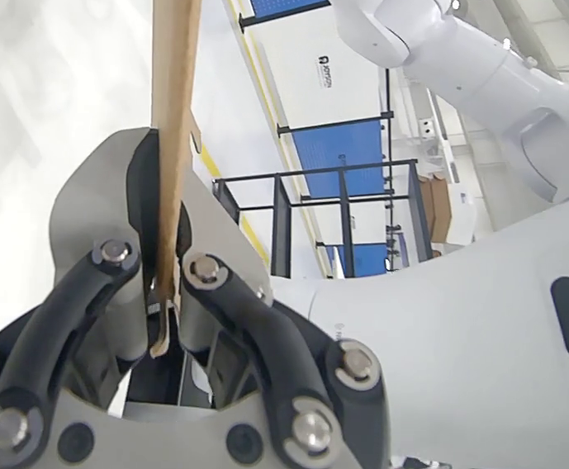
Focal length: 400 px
**Depth of the surface at (215, 116) from the viewer? Measure in millimetres. A rough figure will do. Answer in a sentence.**
The surface at (215, 116) lies at roughly 2464 millimetres from the camera.

**Tell me the distance between the surface at (546, 186) and the surface at (215, 116). Measure in millimetres. A rough figure will do. Answer in a sentence.**
The estimated distance from the surface at (215, 116) to the surface at (546, 186) is 2142 millimetres.

**distance from the surface at (224, 289) to the surface at (395, 374)? Measure in millimetres. A rough figure will do. Answer in a sentence.**
The Euclidean distance from the surface at (224, 289) to the surface at (395, 374) measures 452 millimetres.

**So how far away from us is the surface at (546, 186) in this picture? Measure in millimetres. A rough figure will do. Answer in a sentence.**
In this image, the depth of the surface at (546, 186) is roughly 569 millimetres.

**How far is the surface at (62, 116) from the surface at (19, 268)? Measure in millimetres. A rough figure will do. Answer in a sentence.**
Between the surface at (62, 116) and the surface at (19, 268), the distance is 138 millimetres.

**How far away does the surface at (224, 289) sit from the point where this was shot? Measure in millimetres. A rough figure will do. Answer in a sentence.**
The camera depth at the surface at (224, 289) is 89 millimetres.

